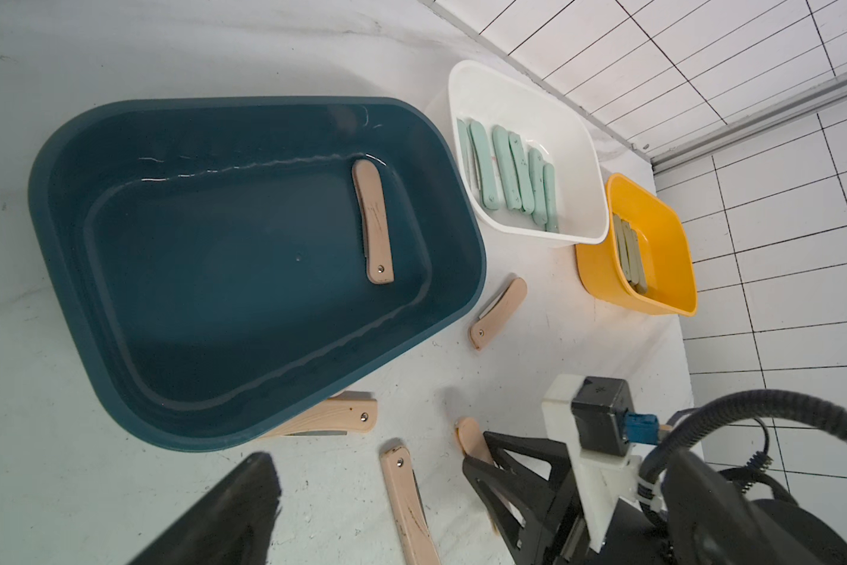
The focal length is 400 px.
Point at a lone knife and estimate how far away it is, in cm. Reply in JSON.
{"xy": [373, 220], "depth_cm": 32.3}
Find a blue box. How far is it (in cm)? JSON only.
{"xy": [55, 180], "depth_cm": 17.1}
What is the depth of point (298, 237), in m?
0.29
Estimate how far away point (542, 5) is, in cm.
52.0
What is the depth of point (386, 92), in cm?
39.0
